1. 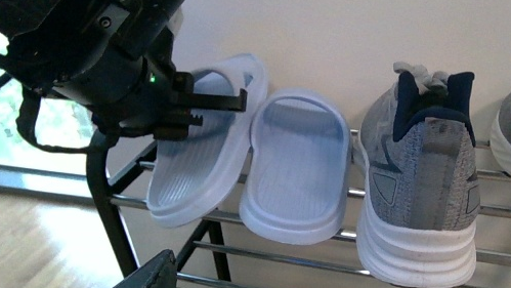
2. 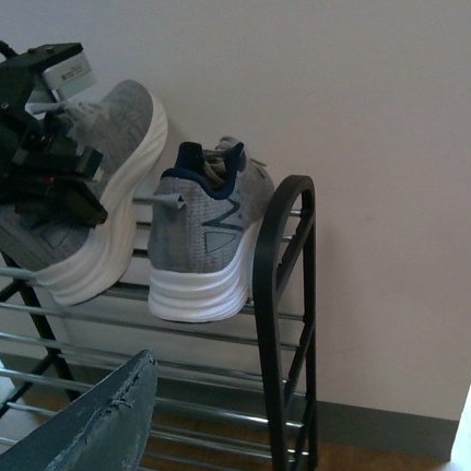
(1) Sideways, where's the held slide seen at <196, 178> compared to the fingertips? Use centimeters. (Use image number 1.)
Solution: Left: 10.2 cm.
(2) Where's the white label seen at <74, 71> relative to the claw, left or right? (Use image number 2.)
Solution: Left.
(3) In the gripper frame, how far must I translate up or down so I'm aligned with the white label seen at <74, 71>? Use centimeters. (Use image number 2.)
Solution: Up: 3.5 cm.
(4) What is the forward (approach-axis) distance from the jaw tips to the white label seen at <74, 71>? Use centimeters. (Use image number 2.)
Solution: About 27.8 cm.
